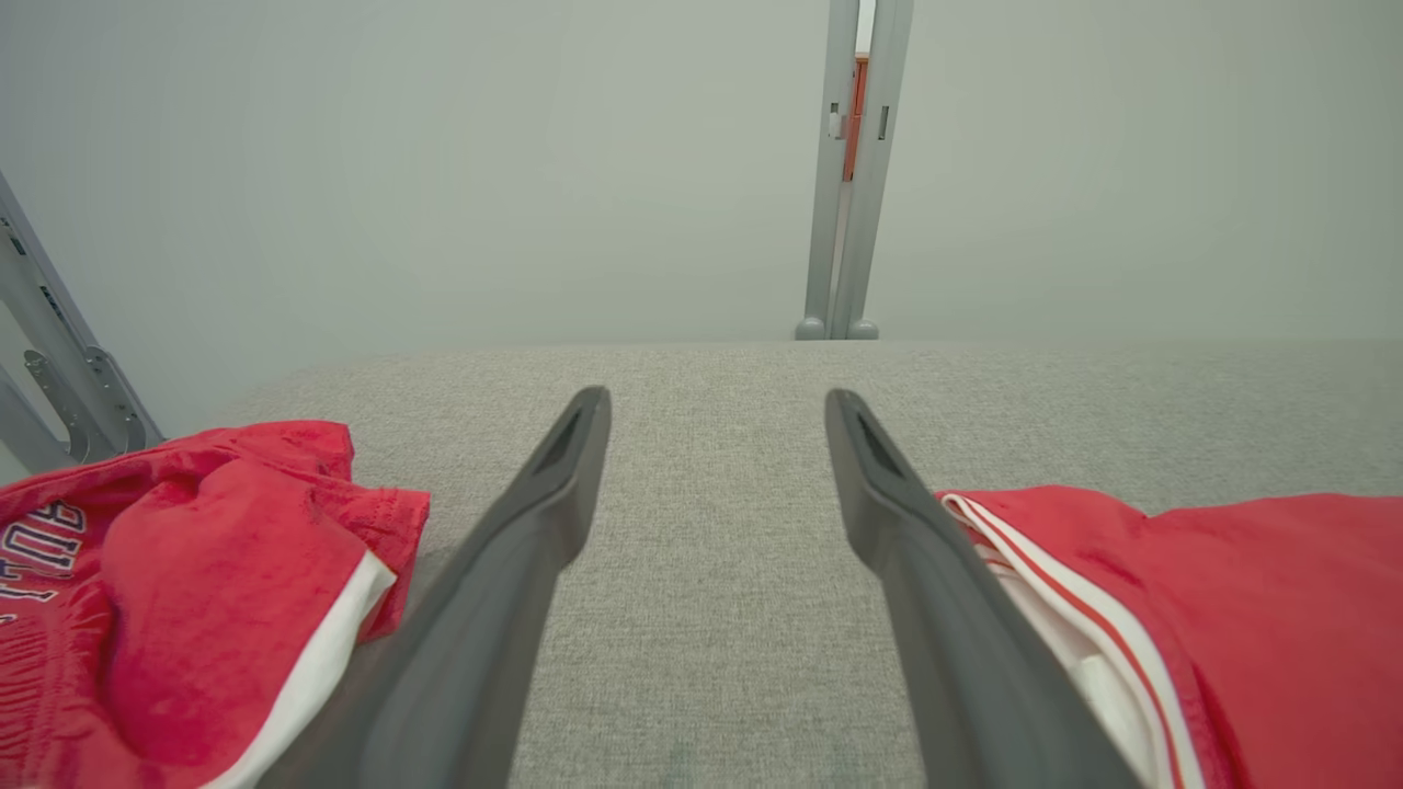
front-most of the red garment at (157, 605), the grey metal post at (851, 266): The red garment.
